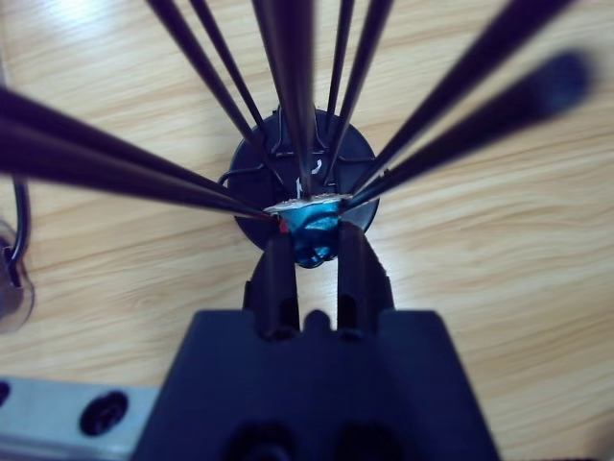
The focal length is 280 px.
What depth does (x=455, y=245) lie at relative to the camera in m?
0.22

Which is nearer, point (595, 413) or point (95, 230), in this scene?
point (95, 230)

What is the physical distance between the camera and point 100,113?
0.21 metres

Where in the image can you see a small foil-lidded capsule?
(315, 241)

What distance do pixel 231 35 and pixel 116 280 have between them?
20.0 cm

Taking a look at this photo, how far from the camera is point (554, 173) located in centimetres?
22.0

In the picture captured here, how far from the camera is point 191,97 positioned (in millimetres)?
207

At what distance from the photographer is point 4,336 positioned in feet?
0.69

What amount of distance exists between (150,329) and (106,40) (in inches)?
8.49

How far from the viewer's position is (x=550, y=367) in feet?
0.75

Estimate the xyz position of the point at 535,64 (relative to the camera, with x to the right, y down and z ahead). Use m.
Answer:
(0.170, -0.138, 0.214)

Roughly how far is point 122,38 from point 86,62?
0.104 feet

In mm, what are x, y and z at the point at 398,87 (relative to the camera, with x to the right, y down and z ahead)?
(62, -117, 212)

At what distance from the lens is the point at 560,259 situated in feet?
0.73

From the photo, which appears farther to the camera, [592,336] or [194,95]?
[592,336]

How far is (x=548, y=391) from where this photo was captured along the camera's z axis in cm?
22.9

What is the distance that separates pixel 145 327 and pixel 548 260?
1.041ft
